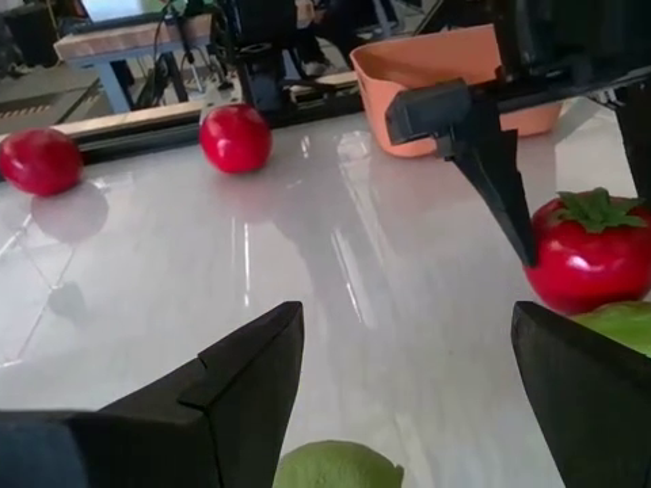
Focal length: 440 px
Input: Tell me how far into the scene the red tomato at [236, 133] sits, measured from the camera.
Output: Approx. 16.0 in.
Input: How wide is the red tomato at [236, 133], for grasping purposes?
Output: Approx. 2.6 in.
